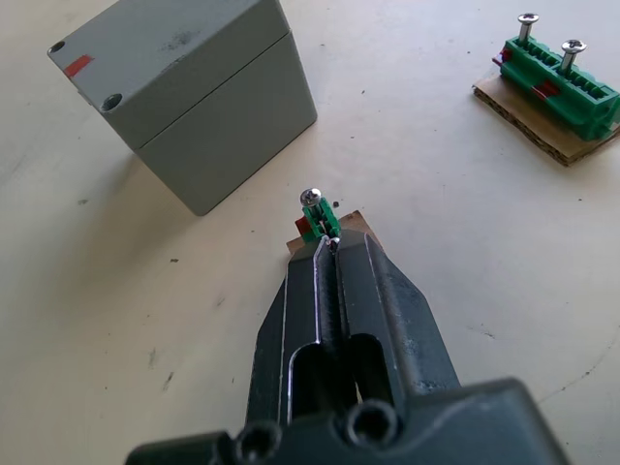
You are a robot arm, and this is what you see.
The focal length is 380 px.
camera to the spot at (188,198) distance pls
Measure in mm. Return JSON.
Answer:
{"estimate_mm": 148}
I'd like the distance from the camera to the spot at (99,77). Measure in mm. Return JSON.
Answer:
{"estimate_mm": 123}
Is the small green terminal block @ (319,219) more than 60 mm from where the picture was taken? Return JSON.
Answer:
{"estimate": true}
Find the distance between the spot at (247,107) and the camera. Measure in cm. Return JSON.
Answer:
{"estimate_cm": 14.1}
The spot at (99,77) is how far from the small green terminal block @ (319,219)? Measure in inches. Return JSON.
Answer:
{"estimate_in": 3.4}
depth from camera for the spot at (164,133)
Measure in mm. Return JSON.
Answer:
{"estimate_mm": 127}
